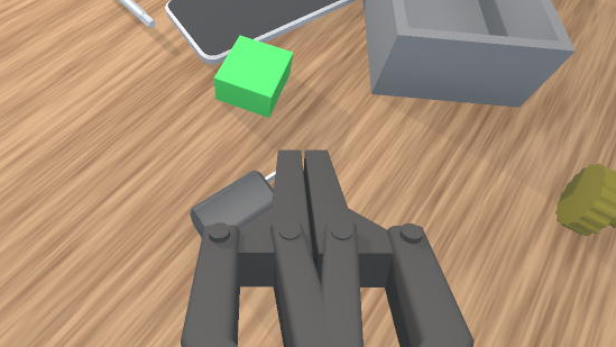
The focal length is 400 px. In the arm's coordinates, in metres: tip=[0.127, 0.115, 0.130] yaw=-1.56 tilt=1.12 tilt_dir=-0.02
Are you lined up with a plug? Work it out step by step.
Plug: pixel (236, 202)
Spot straight below the gripper: (276, 259)
Gap right in the image ≈ -0.022 m
Gap up in the image ≈ 0.022 m
Image right, in the arm's axes = (cos(yaw), sin(yaw)) = (cos(-1.56), sin(-1.56)) = (0.011, -1.000)
Image up, in the arm's axes = (-sin(yaw), cos(yaw)) = (1.000, 0.011)
Move = gap right * image right + gap up * image up = -0.022 * (0.011, -1.000) + 0.022 * (1.000, 0.011) = (0.022, 0.022) m
Target = tip + move = (0.127, 0.115) + (0.022, 0.022) = (0.149, 0.137) m
Distance to move = sqrt(0.022^2 + 0.022^2) = 0.031 m
Lined up (within 0.02 m)? 0.031 >= 0.02, so no
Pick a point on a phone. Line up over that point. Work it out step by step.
Phone: pixel (260, 3)
Spot straight below the gripper: (276, 259)
Gap right in the image ≈ -0.011 m
Gap up in the image ≈ 0.187 m
Image right, in the arm's axes = (cos(yaw), sin(yaw)) = (cos(-1.56), sin(-1.56)) = (0.011, -1.000)
Image up, in the arm's axes = (-sin(yaw), cos(yaw)) = (1.000, 0.011)
Move = gap right * image right + gap up * image up = -0.011 * (0.011, -1.000) + 0.187 * (1.000, 0.011) = (0.187, 0.013) m
Target = tip + move = (0.127, 0.115) + (0.187, 0.013) = (0.314, 0.128) m
Distance to move = sqrt(0.187^2 + 0.013^2) = 0.187 m
Lined up before the move (within 0.02 m)? 0.187 >= 0.02, so no
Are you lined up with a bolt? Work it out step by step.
Bolt: pixel (594, 201)
Spot straight below the gripper: (276, 259)
Gap right in the image ≈ 0.158 m
Gap up in the image ≈ 0.022 m
Image right, in the arm's axes = (cos(yaw), sin(yaw)) = (cos(-1.56), sin(-1.56)) = (0.011, -1.000)
Image up, in the arm's axes = (-sin(yaw), cos(yaw)) = (1.000, 0.011)
Move = gap right * image right + gap up * image up = 0.158 * (0.011, -1.000) + 0.022 * (1.000, 0.011) = (0.024, -0.158) m
Target = tip + move = (0.127, 0.115) + (0.024, -0.158) = (0.151, -0.043) m
Distance to move = sqrt(0.024^2 + (-0.158)^2) = 0.160 m
Lined up (within 0.02 m)? 0.160 >= 0.02, so no
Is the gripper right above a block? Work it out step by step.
Block: pixel (253, 75)
Spot straight below the gripper: (276, 259)
Gap right in the image ≈ -0.015 m
Gap up in the image ≈ 0.105 m
Image right, in the arm's axes = (cos(yaw), sin(yaw)) = (cos(-1.56), sin(-1.56)) = (0.011, -1.000)
Image up, in the arm's axes = (-sin(yaw), cos(yaw)) = (1.000, 0.011)
Move = gap right * image right + gap up * image up = -0.015 * (0.011, -1.000) + 0.105 * (1.000, 0.011) = (0.105, 0.016) m
Target = tip + move = (0.127, 0.115) + (0.105, 0.016) = (0.232, 0.131) m
Distance to move = sqrt(0.105^2 + 0.016^2) = 0.106 m
Lined up (within 0.02 m)? 0.106 >= 0.02, so no
